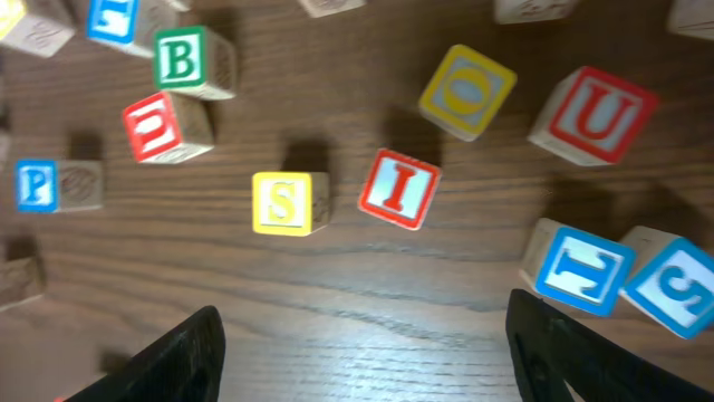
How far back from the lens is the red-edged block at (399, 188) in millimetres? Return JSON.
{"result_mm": 162}
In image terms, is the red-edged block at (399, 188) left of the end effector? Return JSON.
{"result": false}
